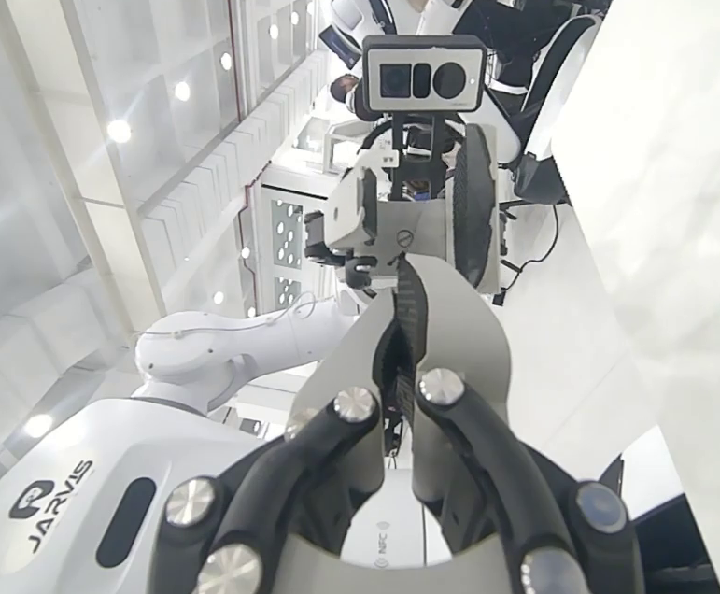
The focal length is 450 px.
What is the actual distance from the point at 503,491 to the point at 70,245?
15.801 ft

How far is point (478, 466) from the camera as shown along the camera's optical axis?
2.82 inches

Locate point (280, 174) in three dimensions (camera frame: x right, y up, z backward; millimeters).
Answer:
(-977, 1660, -5811)

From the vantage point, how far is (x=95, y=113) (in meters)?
3.435

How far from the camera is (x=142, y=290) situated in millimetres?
4495

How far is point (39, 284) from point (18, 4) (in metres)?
2.117

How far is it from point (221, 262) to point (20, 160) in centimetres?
248.9

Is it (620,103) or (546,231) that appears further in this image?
(546,231)

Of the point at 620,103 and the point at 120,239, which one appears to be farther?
the point at 120,239

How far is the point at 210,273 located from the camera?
5.602 metres

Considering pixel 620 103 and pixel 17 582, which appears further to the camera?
pixel 620 103

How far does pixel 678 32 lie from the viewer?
301 millimetres

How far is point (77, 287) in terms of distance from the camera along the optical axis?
4.110 metres

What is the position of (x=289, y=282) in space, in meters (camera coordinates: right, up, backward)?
(-0.894, 0.208, -6.066)

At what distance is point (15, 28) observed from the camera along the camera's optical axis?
3097 mm

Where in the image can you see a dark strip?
(392, 445)

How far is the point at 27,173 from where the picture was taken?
3558mm

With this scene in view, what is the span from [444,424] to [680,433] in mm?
227
